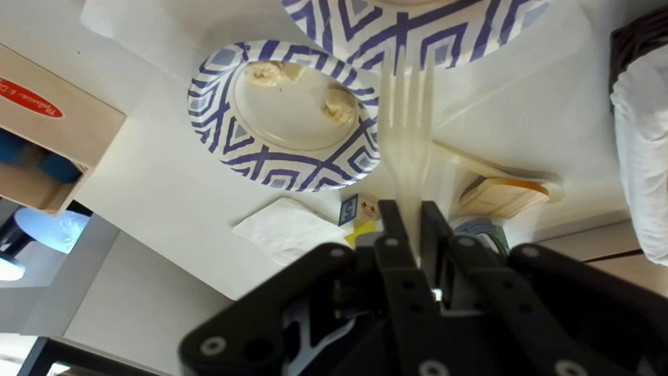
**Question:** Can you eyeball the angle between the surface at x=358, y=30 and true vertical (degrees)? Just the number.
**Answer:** 24

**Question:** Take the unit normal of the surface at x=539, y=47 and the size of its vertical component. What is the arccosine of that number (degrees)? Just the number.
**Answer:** 0

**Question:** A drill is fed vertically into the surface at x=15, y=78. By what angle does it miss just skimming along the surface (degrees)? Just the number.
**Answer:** 1

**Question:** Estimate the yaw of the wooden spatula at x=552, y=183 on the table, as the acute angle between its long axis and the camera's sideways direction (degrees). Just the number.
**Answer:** 14

